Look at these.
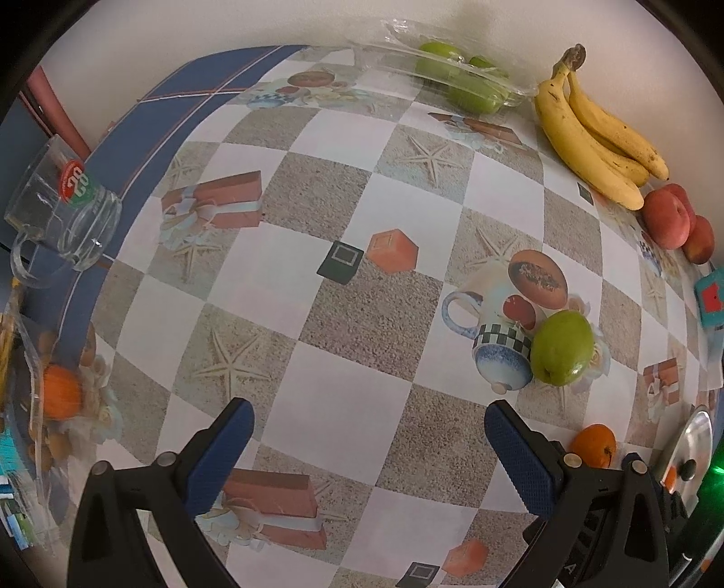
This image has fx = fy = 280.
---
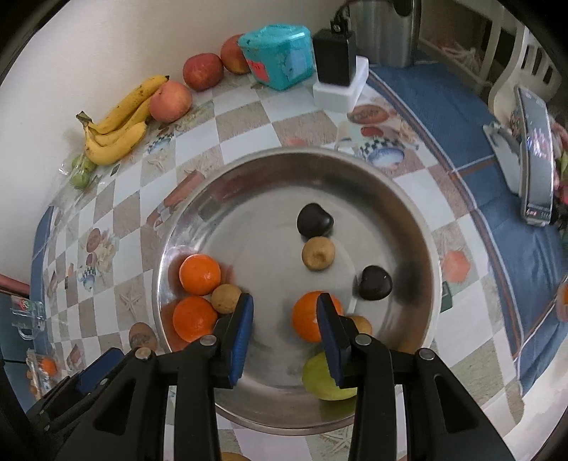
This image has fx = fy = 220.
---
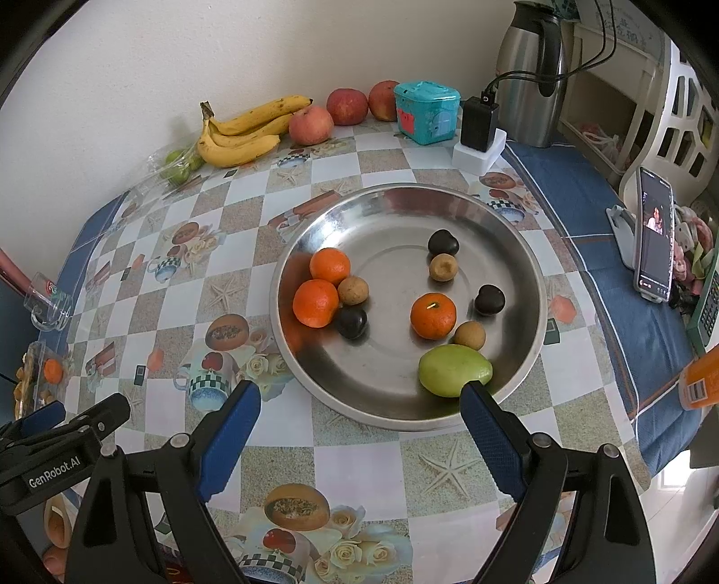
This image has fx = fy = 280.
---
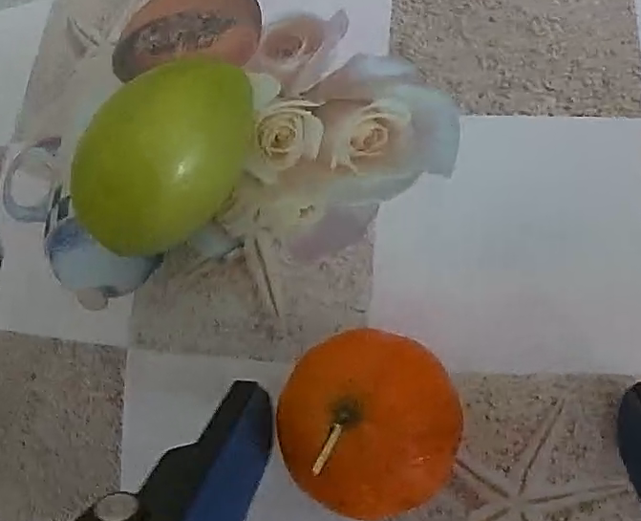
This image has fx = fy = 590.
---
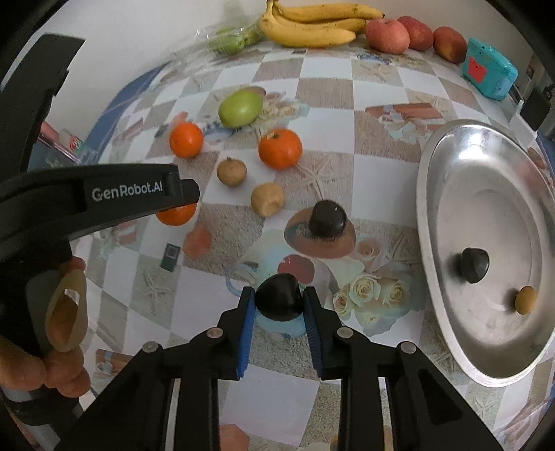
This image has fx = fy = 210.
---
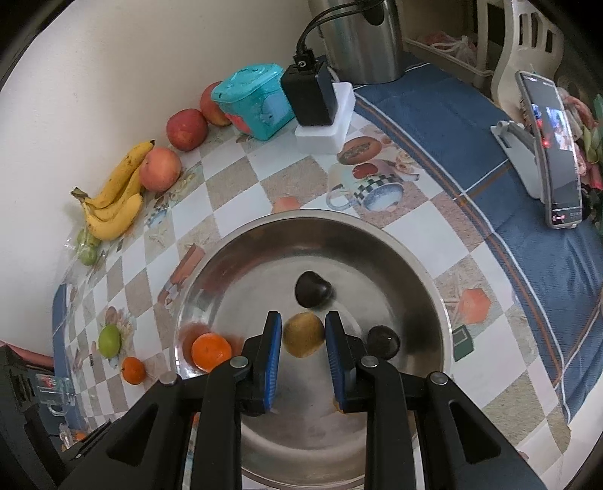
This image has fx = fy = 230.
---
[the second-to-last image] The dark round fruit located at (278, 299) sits 11 cm from the camera.
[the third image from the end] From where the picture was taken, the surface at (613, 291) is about 12 cm away.
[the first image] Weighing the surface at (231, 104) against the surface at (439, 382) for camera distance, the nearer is the surface at (439, 382).
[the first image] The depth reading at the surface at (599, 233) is 18 cm.
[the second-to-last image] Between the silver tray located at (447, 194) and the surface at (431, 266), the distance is 8 cm.
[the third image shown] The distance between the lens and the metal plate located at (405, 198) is 27 cm.
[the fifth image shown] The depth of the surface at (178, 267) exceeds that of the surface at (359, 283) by 4 cm.
